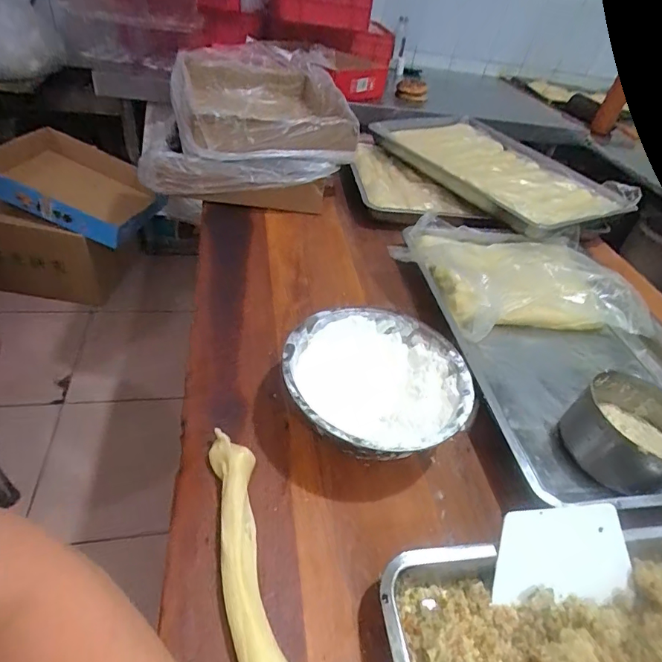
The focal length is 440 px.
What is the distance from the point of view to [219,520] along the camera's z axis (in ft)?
1.432

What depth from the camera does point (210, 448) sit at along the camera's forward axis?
1.647 ft

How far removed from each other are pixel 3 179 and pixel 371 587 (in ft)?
5.117

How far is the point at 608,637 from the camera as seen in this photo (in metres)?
0.390

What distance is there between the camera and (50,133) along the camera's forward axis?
1422 millimetres

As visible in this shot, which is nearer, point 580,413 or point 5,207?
point 580,413

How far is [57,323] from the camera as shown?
161.7 centimetres

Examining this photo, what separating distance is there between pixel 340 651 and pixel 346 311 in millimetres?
373

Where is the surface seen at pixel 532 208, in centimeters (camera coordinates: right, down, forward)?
(42.5, -25.8, 93.5)

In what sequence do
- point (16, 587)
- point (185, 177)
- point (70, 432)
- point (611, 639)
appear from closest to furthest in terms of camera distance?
point (16, 587)
point (611, 639)
point (185, 177)
point (70, 432)

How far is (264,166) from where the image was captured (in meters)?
0.883

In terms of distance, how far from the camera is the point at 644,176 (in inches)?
75.90

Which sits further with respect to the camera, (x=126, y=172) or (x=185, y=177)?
(x=126, y=172)

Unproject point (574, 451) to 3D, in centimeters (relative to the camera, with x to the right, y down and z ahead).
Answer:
(31.3, 15.5, 57.0)

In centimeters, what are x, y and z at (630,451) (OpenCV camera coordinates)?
(34.2, 13.8, 50.8)

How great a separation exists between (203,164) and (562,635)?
0.866 metres

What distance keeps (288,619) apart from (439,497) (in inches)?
8.16

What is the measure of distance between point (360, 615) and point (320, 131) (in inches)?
33.46

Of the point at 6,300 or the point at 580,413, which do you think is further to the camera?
the point at 6,300

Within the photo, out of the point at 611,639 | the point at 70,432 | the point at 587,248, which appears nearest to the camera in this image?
the point at 611,639

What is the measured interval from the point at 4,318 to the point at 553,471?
1.726 metres

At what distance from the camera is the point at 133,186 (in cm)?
155.2

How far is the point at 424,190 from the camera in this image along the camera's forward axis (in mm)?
1052
